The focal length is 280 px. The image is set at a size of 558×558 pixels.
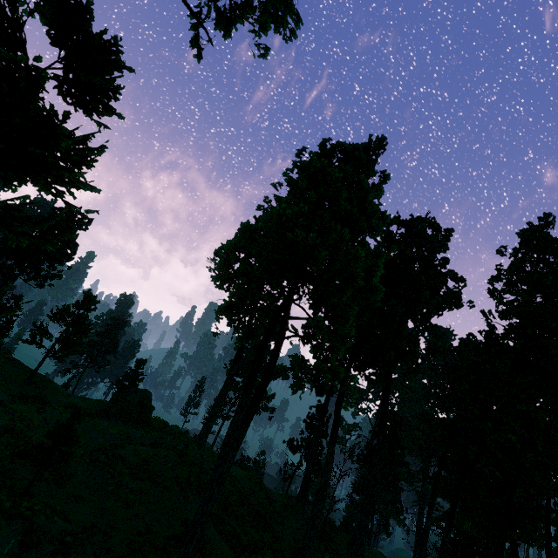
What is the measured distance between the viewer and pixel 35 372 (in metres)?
30.4

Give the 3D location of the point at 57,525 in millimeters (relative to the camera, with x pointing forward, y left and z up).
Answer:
(10078, 7984, -8897)

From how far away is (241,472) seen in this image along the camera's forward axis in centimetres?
2725

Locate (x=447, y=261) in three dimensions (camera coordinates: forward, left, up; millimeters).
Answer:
(38344, -23186, 2456)

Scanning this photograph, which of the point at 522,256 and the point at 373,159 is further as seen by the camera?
the point at 522,256

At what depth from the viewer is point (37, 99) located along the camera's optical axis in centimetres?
742

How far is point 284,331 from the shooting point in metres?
14.2

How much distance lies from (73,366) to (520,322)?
77493mm

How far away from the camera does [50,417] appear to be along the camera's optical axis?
2475 centimetres

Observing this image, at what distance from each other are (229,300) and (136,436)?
1782 cm

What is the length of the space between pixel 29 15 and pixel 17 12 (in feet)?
1.09

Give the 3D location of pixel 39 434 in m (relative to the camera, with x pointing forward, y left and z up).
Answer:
(22.23, 19.07, -12.40)

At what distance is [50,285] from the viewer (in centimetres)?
4325

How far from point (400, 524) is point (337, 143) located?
86415mm

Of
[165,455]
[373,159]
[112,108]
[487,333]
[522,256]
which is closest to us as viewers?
[112,108]

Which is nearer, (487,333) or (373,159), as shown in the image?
(373,159)

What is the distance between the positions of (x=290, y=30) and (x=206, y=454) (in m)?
35.2

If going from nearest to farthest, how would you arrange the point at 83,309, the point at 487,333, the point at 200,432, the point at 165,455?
the point at 165,455, the point at 200,432, the point at 487,333, the point at 83,309

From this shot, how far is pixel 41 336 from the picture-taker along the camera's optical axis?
102 ft

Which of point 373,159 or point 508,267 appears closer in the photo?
point 373,159

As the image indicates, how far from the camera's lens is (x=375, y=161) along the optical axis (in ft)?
73.9

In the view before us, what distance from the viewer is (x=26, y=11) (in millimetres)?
16922

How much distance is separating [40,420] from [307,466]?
24.9 meters
